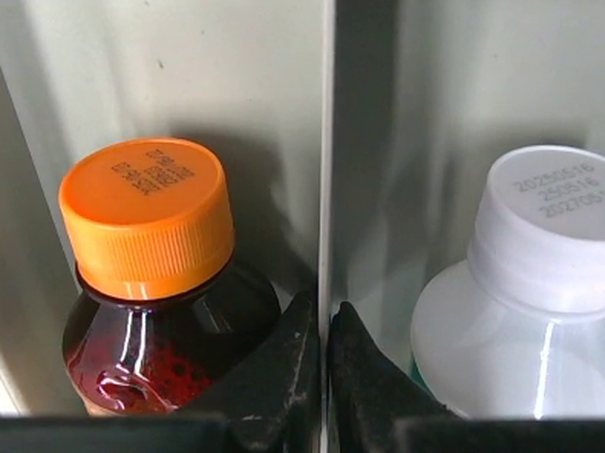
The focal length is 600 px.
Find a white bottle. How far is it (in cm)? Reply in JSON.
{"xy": [523, 335], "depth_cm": 12.5}
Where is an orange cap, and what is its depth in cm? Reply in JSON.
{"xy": [146, 201], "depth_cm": 11.9}
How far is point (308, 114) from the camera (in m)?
0.145
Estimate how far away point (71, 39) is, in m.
0.135
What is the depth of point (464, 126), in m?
0.150
